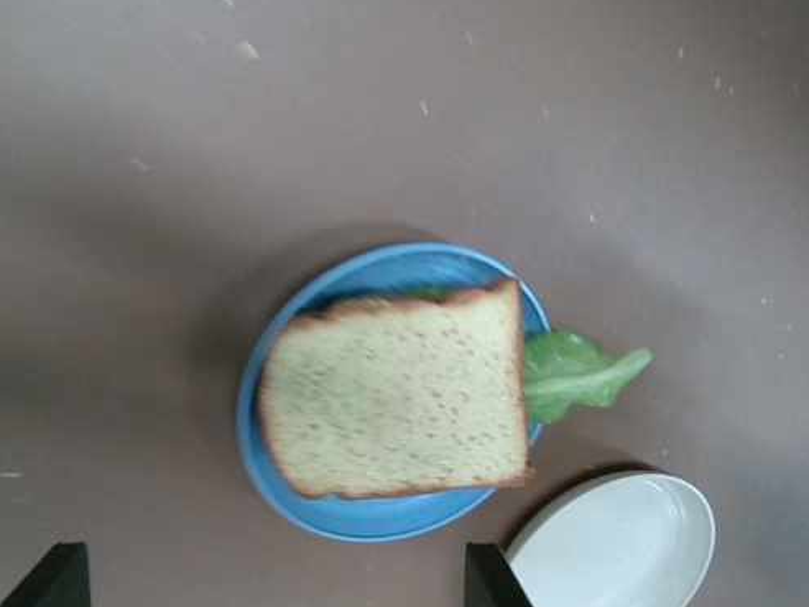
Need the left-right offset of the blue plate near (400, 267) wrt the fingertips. 56 mm right
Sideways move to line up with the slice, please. 52 mm right
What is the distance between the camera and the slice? 369 mm
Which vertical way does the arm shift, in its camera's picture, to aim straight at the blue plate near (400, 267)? Up
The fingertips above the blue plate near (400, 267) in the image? No
